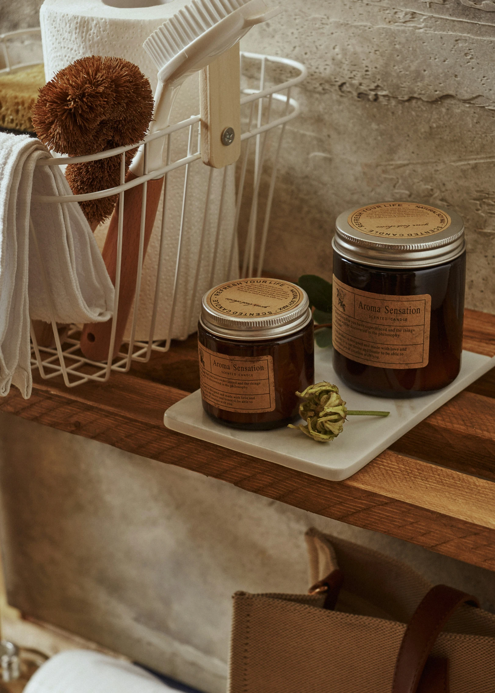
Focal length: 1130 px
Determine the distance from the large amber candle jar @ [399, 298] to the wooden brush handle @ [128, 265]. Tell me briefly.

Roughly 196mm in a straight line.

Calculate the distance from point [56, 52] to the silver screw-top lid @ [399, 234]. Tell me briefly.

Looks like 274mm.

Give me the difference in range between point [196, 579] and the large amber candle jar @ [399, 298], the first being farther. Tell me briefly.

Estimated 469mm.

